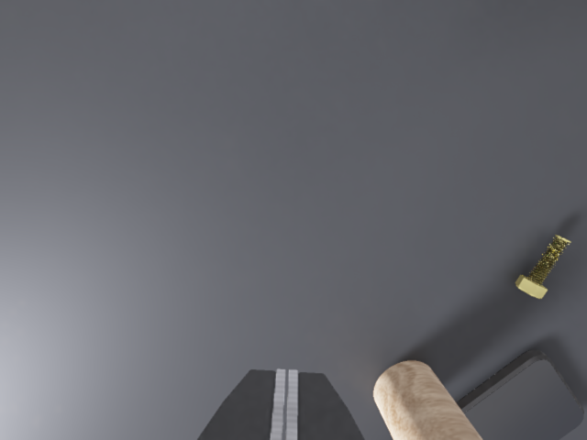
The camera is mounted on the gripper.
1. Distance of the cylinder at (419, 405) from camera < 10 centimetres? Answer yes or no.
No
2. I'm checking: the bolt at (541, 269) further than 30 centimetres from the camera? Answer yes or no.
No
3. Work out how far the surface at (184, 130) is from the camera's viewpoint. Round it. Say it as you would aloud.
Sixteen centimetres
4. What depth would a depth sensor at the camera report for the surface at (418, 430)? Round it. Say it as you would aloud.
Eighteen centimetres
